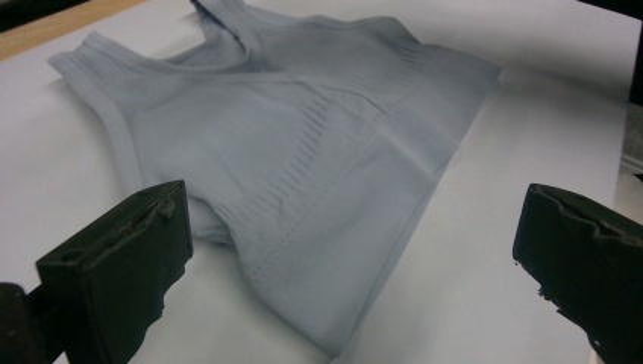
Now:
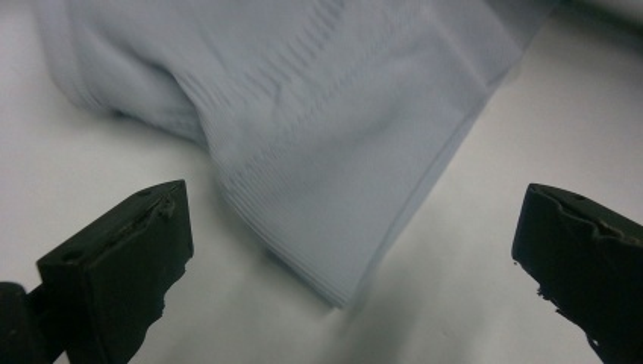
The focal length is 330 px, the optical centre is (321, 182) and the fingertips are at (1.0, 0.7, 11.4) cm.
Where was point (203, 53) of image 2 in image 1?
[228, 185]
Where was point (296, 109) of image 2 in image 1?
[294, 216]
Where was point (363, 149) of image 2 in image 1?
[344, 237]
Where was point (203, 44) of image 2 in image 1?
[228, 178]
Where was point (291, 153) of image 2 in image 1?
[293, 248]
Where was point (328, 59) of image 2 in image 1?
[313, 176]
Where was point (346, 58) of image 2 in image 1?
[325, 173]
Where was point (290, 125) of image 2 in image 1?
[290, 228]
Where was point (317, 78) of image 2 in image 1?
[307, 190]
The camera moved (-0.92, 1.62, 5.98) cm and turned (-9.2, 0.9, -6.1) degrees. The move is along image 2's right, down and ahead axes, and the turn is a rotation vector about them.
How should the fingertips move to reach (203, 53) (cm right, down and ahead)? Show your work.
Match in image 1: (228, 185)
Lens distortion: small
Without the rotation = (228, 185) rotated by (9.2, -0.9, 6.1) degrees = (224, 121)
Disparity in y = 121 - 53 = 68 px
Pixels from centre = 121 - 182 = -61 px
Depth = (focal length * move down - pixels from centre * move ahead) / disparity = (330 * 1.62 - (-61) * 5.98) / 68 = (534.6 - (-364.78)) / 68 = 899.38 / 68 = 13.2 cm
Right of the camera = (x - centre x) * depth / focal length = (203 - 321) * 13.2 / 330 = -4.7 cm
Down from the camera = (y - centre y) * depth / focal length = (53 - 182) * 13.2 / 330 = -5.2 cm
From the fingertips = (right, down, depth) - fingertips = (-4.7, -5.2, 13.2) - (1.0, 0.7, 11.4) = (-5.7, -5.9, 1.8) cm
Between the fingers? no
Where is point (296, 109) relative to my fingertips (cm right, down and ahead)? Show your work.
Match in image 1: (294, 216)
Lens distortion: small
Without the rotation = (294, 216) rotated by (9.2, -0.9, 6.1) degrees = (288, 160)
Disparity in y = 160 - 109 = 51 px
Pixels from centre = 160 - 182 = -22 px
Depth = (focal length * move down - pixels from centre * move ahead) / disparity = (330 * 1.62 - (-22) * 5.98) / 51 = (534.6 - (-131.56)) / 51 = 666.16 / 51 = 13.1 cm
Right of the camera = (x - centre x) * depth / focal length = (296 - 321) * 13.1 / 330 = -1.0 cm
Down from the camera = (y - centre y) * depth / focal length = (109 - 182) * 13.1 / 330 = -2.9 cm
From the fingertips = (right, down, depth) - fingertips = (-1.0, -2.9, 13.1) - (1.0, 0.7, 11.4) = (-2.0, -3.6, 1.7) cm
Between the fingers? no
